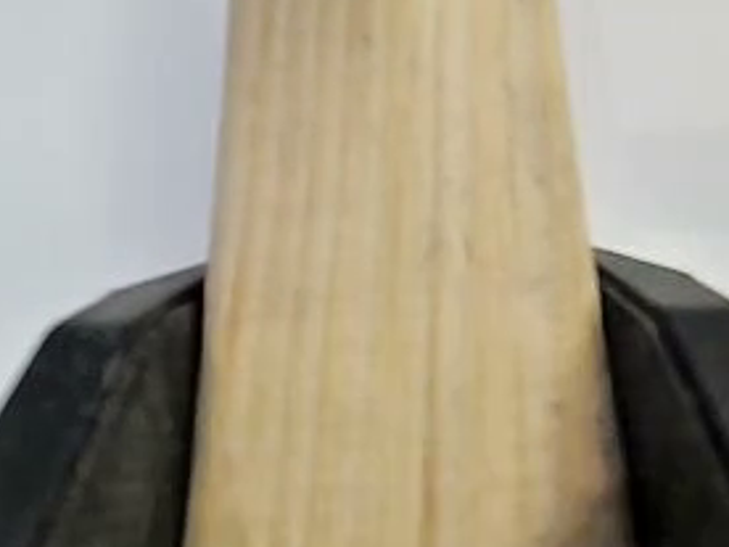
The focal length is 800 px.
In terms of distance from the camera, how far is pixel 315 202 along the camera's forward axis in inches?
3.28

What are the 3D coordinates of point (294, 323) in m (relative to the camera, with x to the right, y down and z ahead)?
(-0.007, 0.005, 0.078)

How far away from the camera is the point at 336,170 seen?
0.277ft

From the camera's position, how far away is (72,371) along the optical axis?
67 millimetres

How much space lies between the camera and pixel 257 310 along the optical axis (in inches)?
3.13

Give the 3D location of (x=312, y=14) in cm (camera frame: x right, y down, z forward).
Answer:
(-0.6, -3.0, 9.1)

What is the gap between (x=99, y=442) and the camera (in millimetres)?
62

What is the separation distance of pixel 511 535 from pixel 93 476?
0.115 feet

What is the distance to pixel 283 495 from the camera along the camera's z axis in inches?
2.84

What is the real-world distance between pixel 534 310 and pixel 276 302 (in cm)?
2.6

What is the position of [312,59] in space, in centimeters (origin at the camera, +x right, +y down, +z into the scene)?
(-0.6, -2.4, 8.9)

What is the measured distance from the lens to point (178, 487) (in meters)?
0.07

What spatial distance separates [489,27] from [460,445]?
4.7cm

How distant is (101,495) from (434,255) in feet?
0.12

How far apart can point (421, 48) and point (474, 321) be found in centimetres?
3.2

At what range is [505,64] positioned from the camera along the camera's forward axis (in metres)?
0.09

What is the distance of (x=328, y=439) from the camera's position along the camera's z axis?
74 mm
